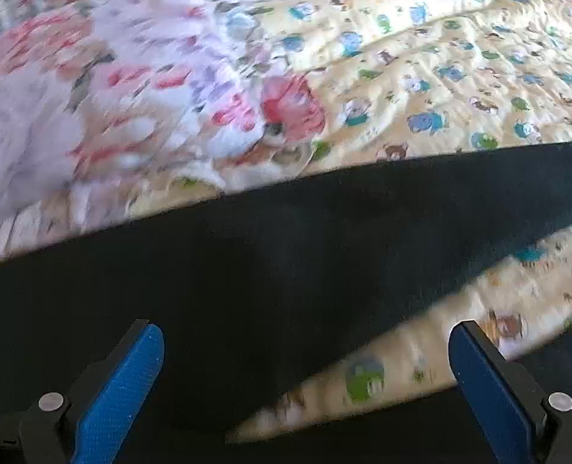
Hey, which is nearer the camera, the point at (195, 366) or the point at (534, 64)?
point at (195, 366)
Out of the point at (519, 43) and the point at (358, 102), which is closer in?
point at (358, 102)
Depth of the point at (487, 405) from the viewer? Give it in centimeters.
7.9
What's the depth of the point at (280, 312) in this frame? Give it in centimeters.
19.7
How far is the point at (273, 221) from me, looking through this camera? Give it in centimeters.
23.1
